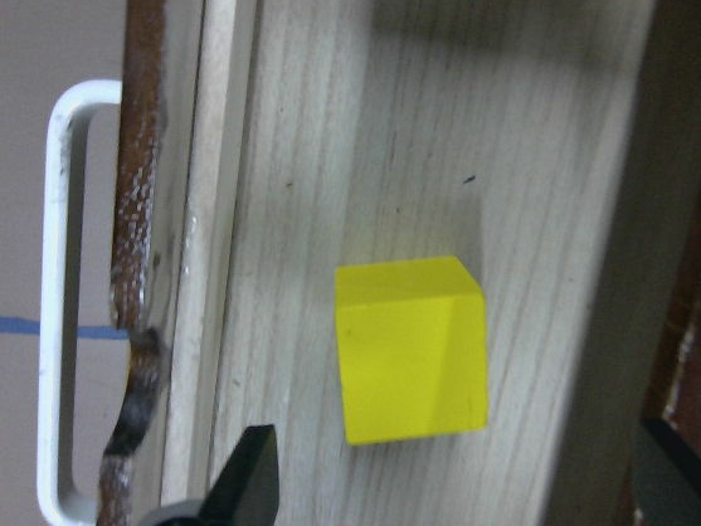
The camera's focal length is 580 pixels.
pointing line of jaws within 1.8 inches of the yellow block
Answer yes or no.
Yes
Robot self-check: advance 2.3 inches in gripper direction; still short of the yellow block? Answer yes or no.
No
